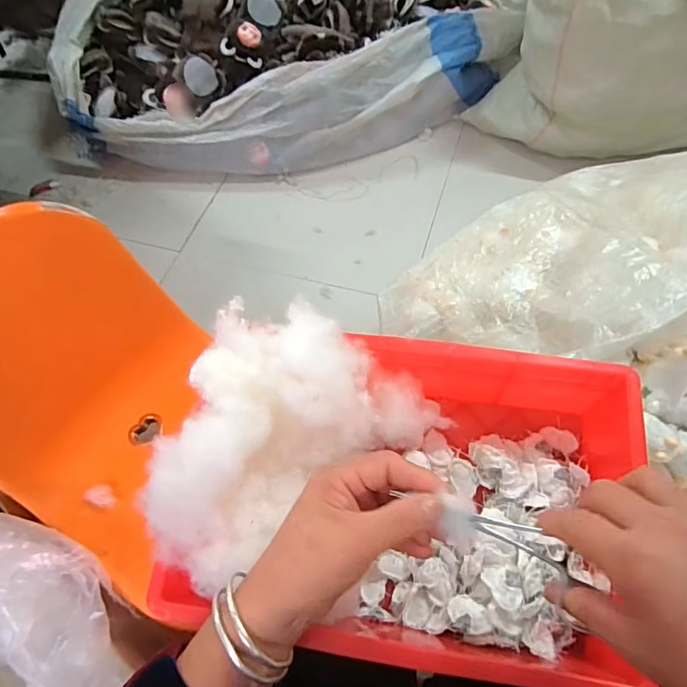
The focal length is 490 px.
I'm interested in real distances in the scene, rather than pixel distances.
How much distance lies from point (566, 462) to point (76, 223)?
0.579 m

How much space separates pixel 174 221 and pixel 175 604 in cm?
123.9

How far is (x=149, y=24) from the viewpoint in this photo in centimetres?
140.9

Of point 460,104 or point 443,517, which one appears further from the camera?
point 460,104

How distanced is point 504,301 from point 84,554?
71.1 cm

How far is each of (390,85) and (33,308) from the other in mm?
1068

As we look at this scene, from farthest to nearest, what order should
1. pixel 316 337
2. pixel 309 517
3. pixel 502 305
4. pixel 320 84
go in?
pixel 320 84
pixel 502 305
pixel 316 337
pixel 309 517

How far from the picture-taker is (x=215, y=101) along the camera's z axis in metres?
1.315

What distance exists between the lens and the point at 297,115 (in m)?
1.286

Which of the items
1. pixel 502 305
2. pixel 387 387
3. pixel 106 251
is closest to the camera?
pixel 387 387

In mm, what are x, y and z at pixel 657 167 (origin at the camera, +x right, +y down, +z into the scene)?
(625, -346, 982)

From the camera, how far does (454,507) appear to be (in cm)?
29.3

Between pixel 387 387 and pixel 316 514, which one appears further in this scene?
pixel 387 387

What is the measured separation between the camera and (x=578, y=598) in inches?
10.46

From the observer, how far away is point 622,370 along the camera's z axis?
1.314ft

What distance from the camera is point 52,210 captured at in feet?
1.812

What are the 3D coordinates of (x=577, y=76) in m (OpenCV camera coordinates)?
(0.537, -0.608, 1.146)

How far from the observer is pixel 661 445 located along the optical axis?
0.710 metres

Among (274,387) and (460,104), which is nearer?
(274,387)

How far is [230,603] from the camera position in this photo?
0.946ft

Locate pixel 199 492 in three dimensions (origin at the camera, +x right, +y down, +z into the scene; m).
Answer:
(-0.094, 0.099, 0.324)

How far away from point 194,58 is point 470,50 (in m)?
0.724

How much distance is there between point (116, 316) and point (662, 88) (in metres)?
1.257
